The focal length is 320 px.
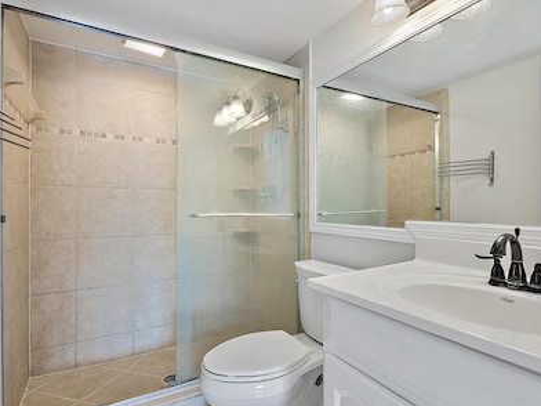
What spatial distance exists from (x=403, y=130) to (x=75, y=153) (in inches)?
76.0

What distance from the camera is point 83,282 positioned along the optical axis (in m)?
2.08

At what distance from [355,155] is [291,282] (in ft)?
2.85

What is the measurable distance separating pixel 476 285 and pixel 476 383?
16.2 inches

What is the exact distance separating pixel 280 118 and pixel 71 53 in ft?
4.44

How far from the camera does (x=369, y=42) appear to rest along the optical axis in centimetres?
155

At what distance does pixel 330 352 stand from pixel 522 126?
94cm

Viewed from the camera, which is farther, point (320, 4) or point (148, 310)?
point (148, 310)

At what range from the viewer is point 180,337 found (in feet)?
5.63

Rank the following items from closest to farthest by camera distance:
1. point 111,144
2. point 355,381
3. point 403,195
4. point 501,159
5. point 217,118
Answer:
point 355,381
point 501,159
point 403,195
point 217,118
point 111,144

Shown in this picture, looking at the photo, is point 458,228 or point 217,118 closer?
point 458,228

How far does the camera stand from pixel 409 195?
1.38 m

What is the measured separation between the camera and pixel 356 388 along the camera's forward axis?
2.64 ft

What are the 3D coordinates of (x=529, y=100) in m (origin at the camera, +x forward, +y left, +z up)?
(1.00, -0.83, 0.33)

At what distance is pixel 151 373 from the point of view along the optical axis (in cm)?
195

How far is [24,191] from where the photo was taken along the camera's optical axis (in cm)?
183

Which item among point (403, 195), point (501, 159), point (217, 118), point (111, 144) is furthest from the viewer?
point (111, 144)

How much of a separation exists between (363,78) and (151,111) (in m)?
1.46

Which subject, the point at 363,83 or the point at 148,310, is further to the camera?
the point at 148,310

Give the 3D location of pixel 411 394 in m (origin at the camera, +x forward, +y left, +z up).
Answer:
(0.67, -0.31, -0.42)

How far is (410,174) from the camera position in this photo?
4.53 ft

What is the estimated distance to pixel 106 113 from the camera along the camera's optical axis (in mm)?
2164

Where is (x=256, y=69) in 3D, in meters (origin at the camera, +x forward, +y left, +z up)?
(1.94, 0.08, 0.78)
